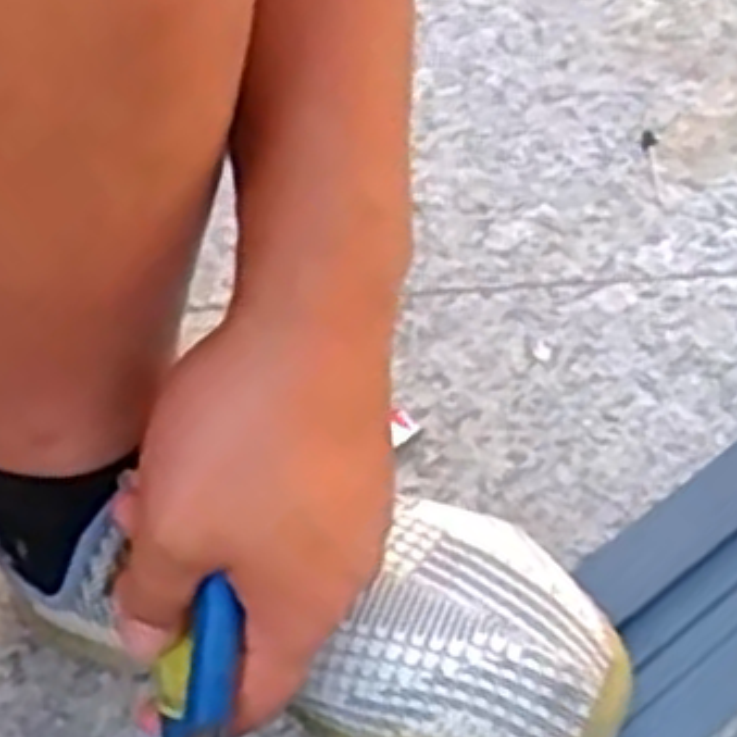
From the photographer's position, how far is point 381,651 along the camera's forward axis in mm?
494

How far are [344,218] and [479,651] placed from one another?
0.178 meters

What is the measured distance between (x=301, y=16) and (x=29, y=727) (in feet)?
1.178

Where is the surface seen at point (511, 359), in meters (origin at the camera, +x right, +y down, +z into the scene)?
(0.074, -0.005, 0.701)

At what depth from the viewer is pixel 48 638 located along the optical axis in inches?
24.75

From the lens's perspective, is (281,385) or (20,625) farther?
(20,625)

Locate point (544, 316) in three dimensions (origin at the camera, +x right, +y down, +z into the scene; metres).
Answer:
(0.093, -0.028, 0.717)

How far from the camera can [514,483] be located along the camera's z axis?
0.666 metres

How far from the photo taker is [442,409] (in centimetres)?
68.5

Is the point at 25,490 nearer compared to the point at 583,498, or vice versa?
the point at 25,490

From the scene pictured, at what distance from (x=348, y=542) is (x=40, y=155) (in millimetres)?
159

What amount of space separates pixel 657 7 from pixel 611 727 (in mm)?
500

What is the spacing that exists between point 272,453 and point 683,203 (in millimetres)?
418

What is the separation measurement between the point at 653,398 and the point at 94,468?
31.4 cm

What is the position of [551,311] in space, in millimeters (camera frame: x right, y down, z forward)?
(97, -30, 717)

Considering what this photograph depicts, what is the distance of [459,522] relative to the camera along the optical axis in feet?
1.763

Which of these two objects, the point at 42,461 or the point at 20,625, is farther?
the point at 20,625

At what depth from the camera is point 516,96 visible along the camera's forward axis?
808 millimetres

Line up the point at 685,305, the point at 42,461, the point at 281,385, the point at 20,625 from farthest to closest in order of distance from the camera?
the point at 685,305, the point at 20,625, the point at 42,461, the point at 281,385

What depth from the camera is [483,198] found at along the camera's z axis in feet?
2.513

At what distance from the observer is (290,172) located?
40.3 cm

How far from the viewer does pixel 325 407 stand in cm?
40.6

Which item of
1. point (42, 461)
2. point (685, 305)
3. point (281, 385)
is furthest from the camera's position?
point (685, 305)
